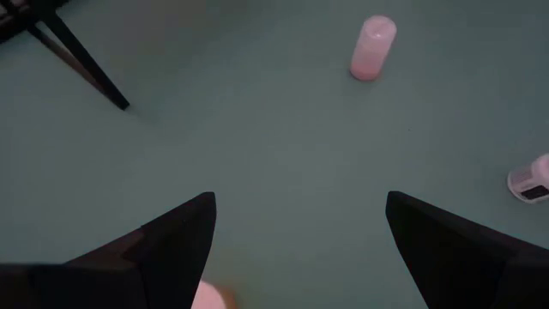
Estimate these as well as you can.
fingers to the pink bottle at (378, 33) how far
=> About 21.7 centimeters from the pink bottle at (378, 33).
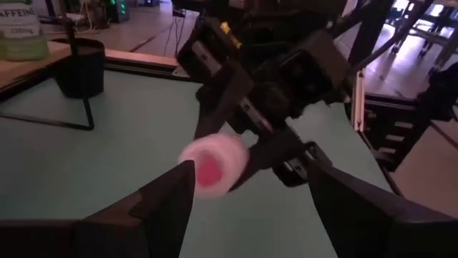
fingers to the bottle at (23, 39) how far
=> About 31.4 centimeters from the bottle at (23, 39).
